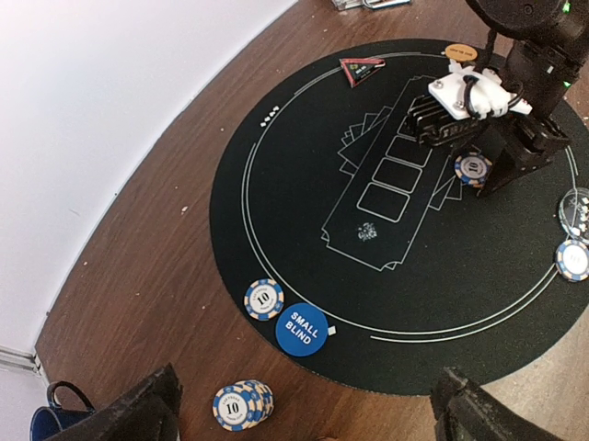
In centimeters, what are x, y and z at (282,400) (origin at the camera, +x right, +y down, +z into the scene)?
(-1.8, 15.1, 24.6)

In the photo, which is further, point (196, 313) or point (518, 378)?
point (196, 313)

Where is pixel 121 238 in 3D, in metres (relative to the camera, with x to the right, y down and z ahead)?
(-0.272, 0.013, 0.410)

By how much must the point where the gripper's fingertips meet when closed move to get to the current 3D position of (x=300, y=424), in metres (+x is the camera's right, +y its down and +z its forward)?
(-0.003, 0.116, 0.139)

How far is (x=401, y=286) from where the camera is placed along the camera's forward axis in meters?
0.259

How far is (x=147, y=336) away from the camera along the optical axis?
31.9cm

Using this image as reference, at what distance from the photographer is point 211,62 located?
21.15 inches

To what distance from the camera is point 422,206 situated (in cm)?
28.6

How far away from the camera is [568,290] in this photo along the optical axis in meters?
0.203

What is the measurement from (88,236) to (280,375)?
0.414 metres

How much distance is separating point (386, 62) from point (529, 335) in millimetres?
393

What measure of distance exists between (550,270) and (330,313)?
0.208 metres

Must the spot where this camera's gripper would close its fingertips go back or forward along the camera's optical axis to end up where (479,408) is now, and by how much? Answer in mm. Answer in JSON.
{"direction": "back", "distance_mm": 30}

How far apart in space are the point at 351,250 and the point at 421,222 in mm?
72

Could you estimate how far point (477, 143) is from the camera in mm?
296

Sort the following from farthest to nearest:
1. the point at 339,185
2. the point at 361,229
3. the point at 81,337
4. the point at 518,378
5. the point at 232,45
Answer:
the point at 232,45
the point at 81,337
the point at 339,185
the point at 361,229
the point at 518,378

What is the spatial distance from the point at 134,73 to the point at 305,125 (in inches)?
12.59

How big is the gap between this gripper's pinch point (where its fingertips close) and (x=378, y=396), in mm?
168

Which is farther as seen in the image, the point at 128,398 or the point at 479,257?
the point at 479,257

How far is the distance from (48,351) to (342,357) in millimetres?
479

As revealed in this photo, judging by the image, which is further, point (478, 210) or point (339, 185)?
point (339, 185)

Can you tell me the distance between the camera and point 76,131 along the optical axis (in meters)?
0.388

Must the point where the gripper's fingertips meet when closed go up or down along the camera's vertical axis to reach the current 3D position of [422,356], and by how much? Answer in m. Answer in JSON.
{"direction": "down", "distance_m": 0.050}

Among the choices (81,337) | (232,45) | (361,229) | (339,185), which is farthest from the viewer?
(232,45)

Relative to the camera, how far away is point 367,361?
0.786ft

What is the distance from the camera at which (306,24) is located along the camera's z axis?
1.739 ft

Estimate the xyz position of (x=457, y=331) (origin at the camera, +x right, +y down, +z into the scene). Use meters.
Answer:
(0.128, 0.084, 0.226)
